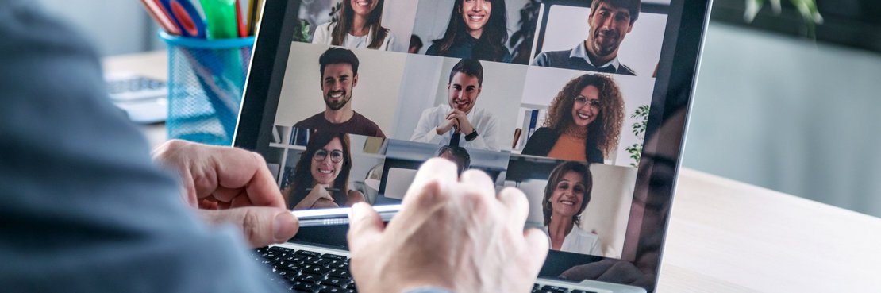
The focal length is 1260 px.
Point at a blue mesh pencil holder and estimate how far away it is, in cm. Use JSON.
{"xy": [205, 86], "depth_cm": 120.6}
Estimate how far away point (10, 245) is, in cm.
58.6
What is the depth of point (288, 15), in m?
1.066
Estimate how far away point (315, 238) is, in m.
1.027
